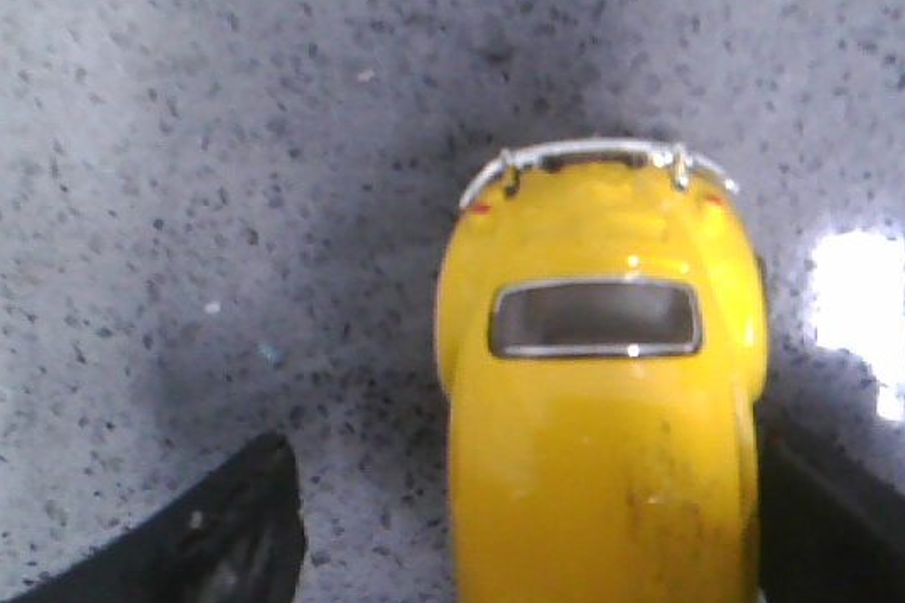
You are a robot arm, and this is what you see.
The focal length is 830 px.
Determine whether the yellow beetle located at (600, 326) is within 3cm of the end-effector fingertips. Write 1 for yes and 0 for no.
0

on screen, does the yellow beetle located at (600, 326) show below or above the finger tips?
above

